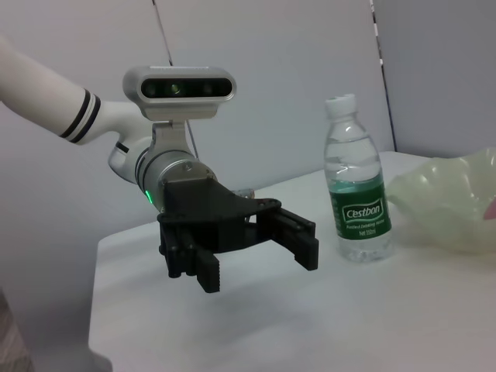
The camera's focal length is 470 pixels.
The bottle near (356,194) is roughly 5.8 cm across.
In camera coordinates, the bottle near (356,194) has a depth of 48.6 cm.
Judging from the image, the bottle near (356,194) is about 17.6 cm long.
